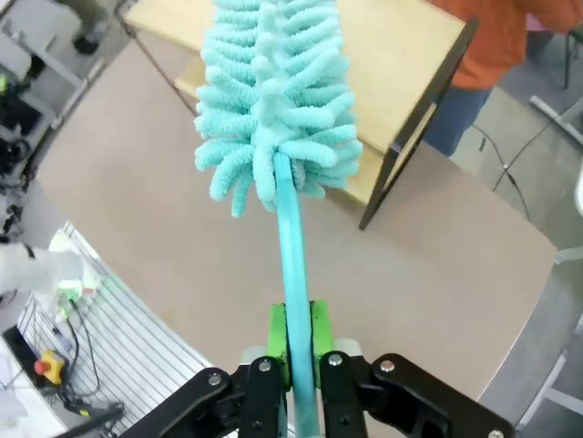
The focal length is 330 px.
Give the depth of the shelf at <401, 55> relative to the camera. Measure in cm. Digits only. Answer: 27.7
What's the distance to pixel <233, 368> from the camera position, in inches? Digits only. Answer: 22.9
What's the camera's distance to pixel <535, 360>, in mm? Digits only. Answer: 1193
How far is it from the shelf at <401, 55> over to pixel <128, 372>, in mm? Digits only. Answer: 908
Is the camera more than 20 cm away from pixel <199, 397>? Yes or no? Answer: No.
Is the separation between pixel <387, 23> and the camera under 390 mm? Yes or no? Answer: Yes.
